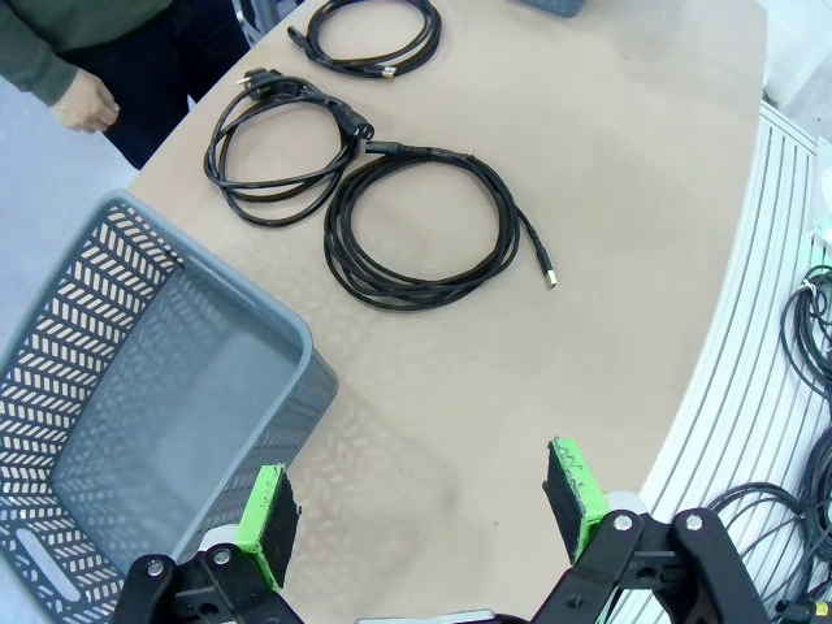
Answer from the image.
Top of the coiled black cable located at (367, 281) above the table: 1.8 cm
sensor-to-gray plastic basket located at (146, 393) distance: 38.2 cm
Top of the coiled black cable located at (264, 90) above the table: 3.6 cm
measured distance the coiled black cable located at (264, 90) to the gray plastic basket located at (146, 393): 33.4 cm
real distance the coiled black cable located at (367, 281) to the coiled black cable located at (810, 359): 61.4 cm
